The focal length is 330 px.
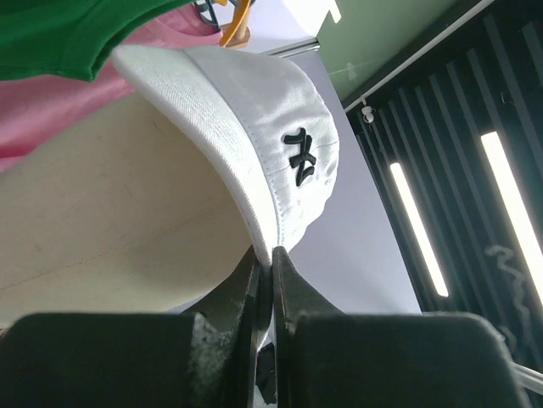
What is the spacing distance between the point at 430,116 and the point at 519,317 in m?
1.650

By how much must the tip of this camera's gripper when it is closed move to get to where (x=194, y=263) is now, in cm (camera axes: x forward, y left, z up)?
(2.6, 3.9, -1.1)

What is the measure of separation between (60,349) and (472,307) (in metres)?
3.393

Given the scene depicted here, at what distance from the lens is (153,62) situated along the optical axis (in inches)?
4.58

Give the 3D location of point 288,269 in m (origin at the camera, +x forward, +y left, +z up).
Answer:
(0.109, -0.005, -0.020)

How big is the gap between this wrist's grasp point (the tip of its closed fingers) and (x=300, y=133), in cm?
5.6

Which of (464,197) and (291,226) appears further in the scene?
(464,197)

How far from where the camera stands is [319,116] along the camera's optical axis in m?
0.162

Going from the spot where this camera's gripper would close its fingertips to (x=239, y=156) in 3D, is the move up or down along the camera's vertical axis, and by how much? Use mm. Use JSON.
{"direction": "up", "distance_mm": 37}

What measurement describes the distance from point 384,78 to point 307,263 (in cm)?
184.0

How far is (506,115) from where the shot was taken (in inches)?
74.75

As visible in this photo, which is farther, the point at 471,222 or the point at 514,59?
the point at 471,222

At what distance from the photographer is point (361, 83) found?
102.22 inches

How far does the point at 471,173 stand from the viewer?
2300 mm

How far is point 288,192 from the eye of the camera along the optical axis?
0.473ft

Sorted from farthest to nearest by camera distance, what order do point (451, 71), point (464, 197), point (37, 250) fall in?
point (464, 197), point (451, 71), point (37, 250)

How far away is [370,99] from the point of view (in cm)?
282.0

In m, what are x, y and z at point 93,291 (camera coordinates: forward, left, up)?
(0.166, 0.092, -0.042)

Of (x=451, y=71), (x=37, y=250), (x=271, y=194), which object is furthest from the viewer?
(x=451, y=71)

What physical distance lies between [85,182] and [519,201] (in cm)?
247.2

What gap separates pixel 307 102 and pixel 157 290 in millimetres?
124

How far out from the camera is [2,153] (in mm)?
456

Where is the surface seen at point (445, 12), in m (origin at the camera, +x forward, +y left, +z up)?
(1.654, -0.876, 1.000)

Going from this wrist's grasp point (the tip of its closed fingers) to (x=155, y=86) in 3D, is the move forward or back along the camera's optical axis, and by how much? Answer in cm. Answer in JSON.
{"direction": "back", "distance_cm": 4.3}

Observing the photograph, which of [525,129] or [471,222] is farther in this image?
[471,222]

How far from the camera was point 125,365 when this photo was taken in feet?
0.102
